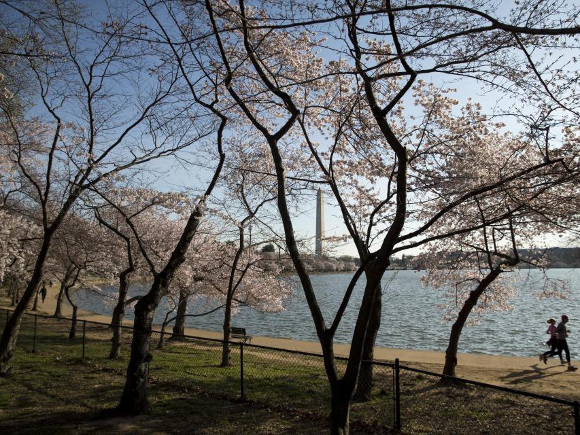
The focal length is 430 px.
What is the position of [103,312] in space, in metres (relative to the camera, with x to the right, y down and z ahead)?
(-17.68, 9.00, 41.40)

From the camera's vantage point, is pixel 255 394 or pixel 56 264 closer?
pixel 255 394

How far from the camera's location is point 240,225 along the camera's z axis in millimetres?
13298

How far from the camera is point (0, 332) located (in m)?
19.1

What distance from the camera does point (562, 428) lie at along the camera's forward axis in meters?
7.13

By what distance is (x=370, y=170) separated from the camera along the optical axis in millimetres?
10534

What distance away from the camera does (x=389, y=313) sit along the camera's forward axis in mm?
34259

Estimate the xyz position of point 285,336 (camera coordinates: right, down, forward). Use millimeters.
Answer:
(-222, 6732, 24444)

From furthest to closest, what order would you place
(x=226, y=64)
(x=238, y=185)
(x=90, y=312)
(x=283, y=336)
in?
(x=90, y=312) → (x=283, y=336) → (x=238, y=185) → (x=226, y=64)

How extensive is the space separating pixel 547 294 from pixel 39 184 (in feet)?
60.2

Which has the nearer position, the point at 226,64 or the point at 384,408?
the point at 226,64

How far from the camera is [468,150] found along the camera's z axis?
31.7 ft

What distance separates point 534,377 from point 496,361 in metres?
3.35

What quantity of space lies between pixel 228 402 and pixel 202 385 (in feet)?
5.81

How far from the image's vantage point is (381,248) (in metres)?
4.79

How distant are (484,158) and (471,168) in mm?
704

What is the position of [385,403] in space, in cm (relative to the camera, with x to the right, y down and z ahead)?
(190, 369, 857)

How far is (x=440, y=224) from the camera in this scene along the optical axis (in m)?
13.4

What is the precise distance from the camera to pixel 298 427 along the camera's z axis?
6.77 meters

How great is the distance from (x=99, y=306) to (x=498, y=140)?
1812 inches

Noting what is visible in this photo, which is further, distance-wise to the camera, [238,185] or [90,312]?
[90,312]

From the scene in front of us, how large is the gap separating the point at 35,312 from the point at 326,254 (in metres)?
25.9

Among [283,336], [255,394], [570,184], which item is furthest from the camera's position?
[283,336]
